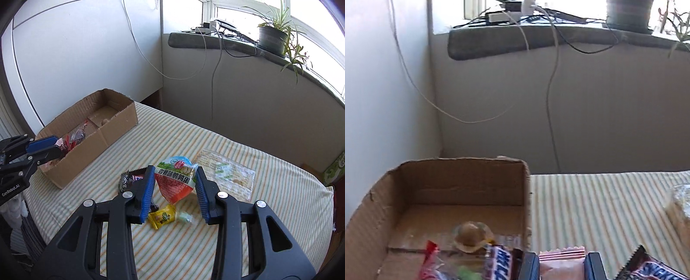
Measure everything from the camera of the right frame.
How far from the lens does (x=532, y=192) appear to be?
1.124 feet

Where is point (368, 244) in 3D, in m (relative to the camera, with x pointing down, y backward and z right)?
(0.095, -0.230, -0.157)

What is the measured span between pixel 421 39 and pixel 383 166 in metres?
0.318

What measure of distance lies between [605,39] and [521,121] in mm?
297

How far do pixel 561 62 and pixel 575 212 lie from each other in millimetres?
432

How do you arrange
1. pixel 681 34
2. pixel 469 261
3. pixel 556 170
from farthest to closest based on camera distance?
pixel 556 170 > pixel 681 34 > pixel 469 261

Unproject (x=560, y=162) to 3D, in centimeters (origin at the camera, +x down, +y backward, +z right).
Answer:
(6.1, -74.8, 12.2)

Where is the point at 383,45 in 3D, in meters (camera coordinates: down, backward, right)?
(-0.168, -0.402, -0.230)

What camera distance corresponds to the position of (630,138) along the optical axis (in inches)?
28.14

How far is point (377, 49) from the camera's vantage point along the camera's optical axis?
380 mm

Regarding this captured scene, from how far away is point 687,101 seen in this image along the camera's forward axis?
66.6 centimetres

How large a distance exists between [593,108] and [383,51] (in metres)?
0.511

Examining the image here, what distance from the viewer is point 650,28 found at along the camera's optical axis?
632 mm

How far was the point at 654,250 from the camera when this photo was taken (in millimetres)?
240

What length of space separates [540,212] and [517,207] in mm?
28

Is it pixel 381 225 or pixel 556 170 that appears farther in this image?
pixel 556 170

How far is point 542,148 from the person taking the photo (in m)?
0.730

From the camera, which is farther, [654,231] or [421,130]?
[421,130]

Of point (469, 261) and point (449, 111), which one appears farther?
point (449, 111)

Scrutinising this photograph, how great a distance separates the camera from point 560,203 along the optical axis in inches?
12.63

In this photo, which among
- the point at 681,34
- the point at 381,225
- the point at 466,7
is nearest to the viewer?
the point at 381,225

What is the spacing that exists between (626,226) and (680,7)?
60.40 inches

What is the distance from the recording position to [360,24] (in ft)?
1.055
